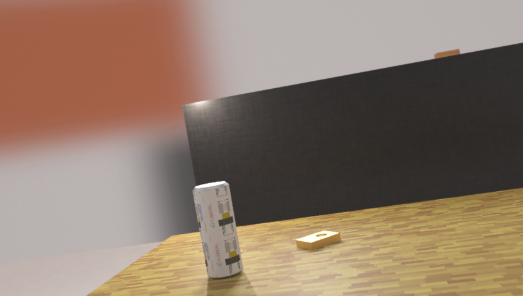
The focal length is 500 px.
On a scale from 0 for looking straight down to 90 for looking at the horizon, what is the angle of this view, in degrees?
88
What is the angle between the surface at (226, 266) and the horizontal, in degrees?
90
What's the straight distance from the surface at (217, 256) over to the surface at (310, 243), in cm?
16.3
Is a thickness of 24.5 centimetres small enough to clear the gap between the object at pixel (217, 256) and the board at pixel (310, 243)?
No.
